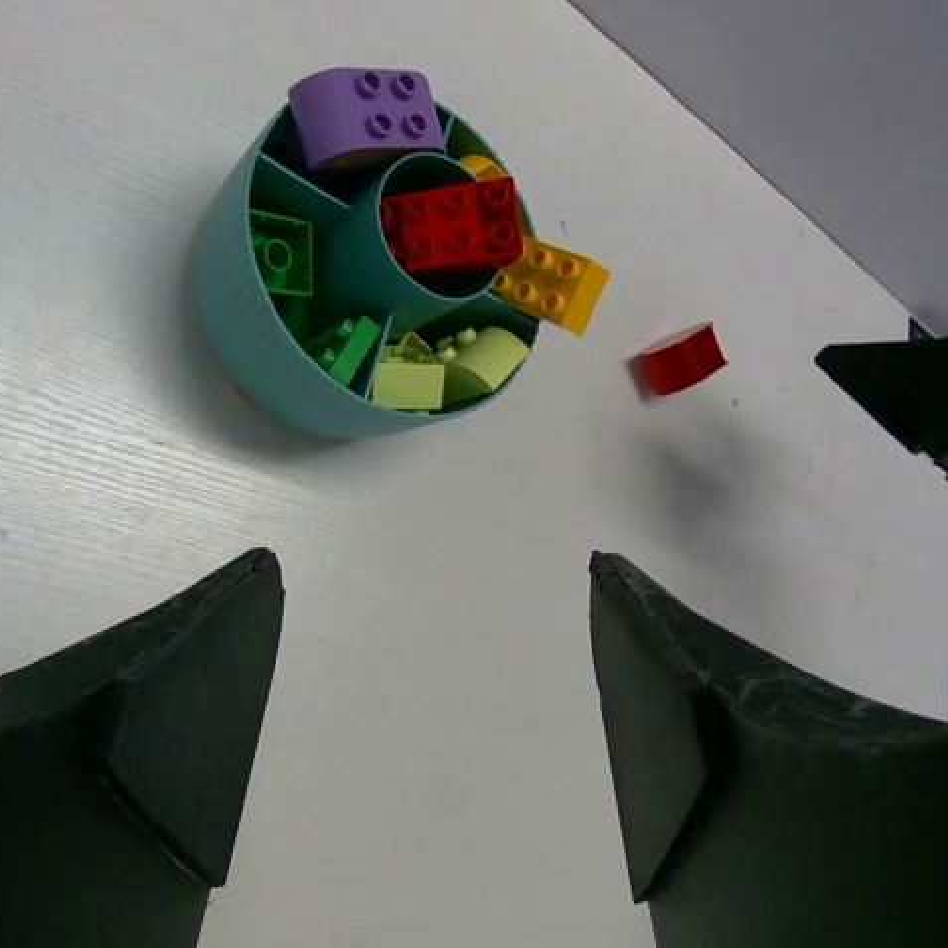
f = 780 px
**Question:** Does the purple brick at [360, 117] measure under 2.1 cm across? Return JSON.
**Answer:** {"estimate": false}

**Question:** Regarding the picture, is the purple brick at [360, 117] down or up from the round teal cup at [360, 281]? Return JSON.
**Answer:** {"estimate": "up"}

